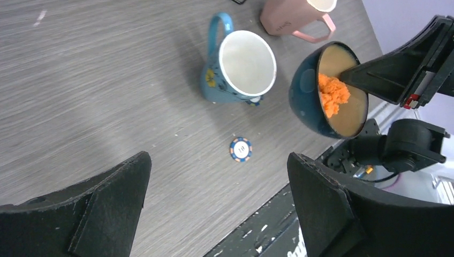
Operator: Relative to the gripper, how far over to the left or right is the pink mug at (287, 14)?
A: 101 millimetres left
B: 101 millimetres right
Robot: B
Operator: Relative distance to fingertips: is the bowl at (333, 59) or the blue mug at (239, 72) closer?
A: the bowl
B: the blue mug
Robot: B
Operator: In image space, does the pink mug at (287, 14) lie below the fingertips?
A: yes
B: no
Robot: B
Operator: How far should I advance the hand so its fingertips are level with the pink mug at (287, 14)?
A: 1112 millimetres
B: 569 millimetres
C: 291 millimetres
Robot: C
